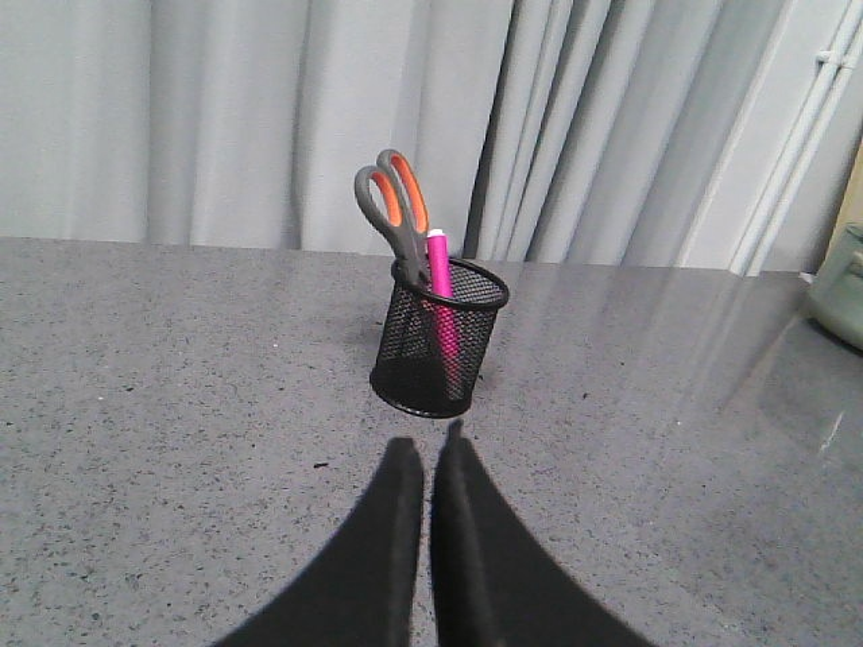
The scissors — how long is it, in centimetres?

8.5

